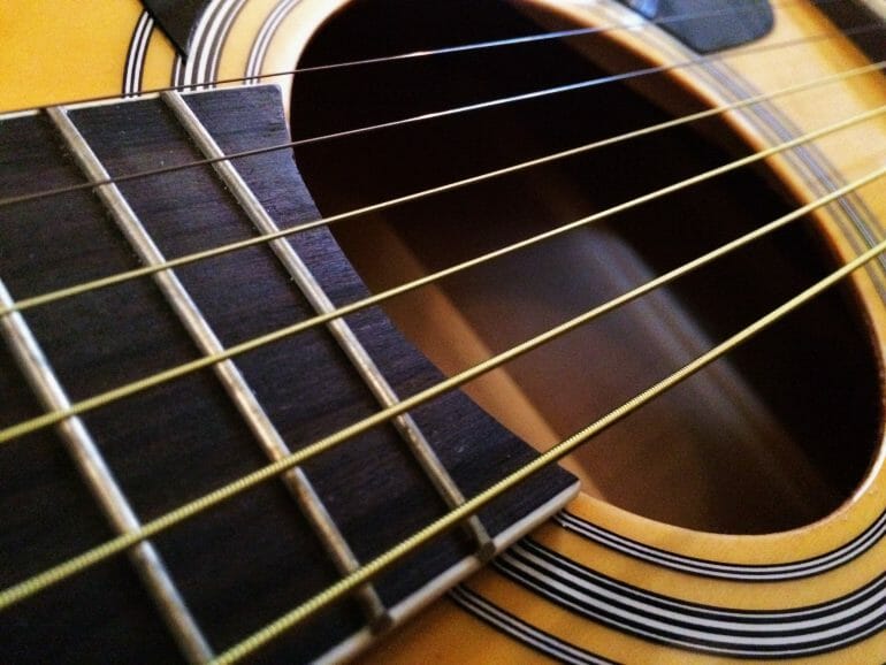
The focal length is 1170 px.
Question: Tell me the actual length of the fret wire at (221, 369).
Answer: 0.051 meters

